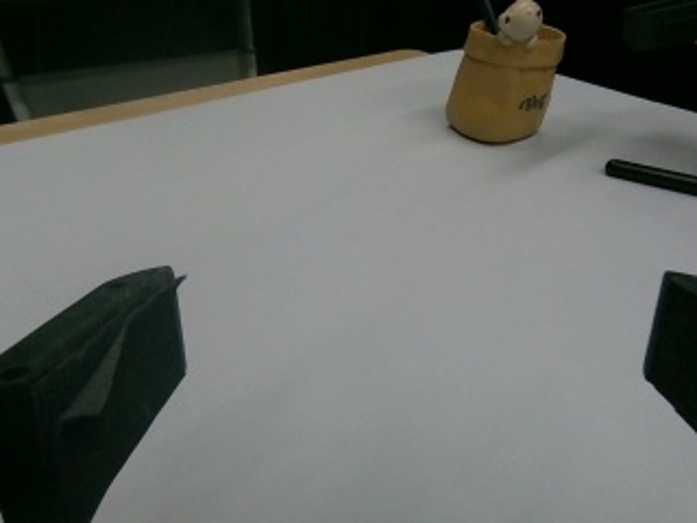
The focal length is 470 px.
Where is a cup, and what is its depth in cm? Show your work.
Pixel: (506, 75)
Edge pixels: (487, 143), (514, 42)
Span in pixels = sqrt((514 - 487)^2 + (143 - 42)^2) = 105 px
Physical span: about 7.4 cm
Depth = focal length * physical span / span in pixels = 470 * 7.4 / 105 = 33.1 cm
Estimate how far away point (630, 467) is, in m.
0.166
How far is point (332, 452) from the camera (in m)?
0.164
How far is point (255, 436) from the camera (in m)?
0.166
